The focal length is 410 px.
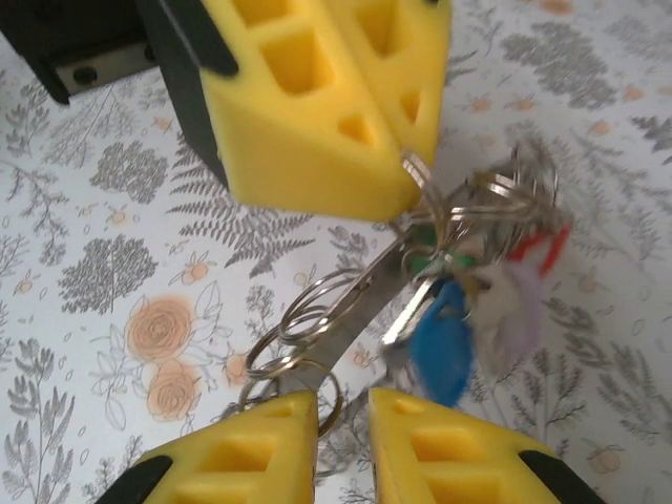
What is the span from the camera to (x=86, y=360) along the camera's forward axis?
0.24 m

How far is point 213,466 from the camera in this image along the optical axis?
0.217 ft

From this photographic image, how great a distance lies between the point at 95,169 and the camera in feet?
1.05

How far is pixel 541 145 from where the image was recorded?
0.32 metres

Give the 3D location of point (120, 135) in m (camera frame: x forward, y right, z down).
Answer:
(0.338, -0.182, -0.096)

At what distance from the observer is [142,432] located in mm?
217

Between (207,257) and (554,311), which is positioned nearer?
(554,311)

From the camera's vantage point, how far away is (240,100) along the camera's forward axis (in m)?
0.06

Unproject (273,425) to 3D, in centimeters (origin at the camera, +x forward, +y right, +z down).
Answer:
(7.3, -1.2, 3.1)

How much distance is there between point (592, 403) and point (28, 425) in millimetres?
304

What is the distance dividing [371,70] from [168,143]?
30.2 cm

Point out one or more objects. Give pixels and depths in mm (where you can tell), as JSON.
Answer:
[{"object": "keys", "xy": [441, 342]}, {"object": "keyring", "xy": [426, 195]}, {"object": "counter", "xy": [93, 284], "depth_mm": 265}]

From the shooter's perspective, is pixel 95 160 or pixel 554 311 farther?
pixel 95 160

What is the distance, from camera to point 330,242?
0.906ft

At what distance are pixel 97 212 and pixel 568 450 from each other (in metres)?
0.33

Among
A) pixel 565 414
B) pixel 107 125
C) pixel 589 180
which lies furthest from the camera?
pixel 107 125

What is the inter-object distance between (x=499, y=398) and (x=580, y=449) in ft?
0.14

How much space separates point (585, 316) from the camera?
243 millimetres
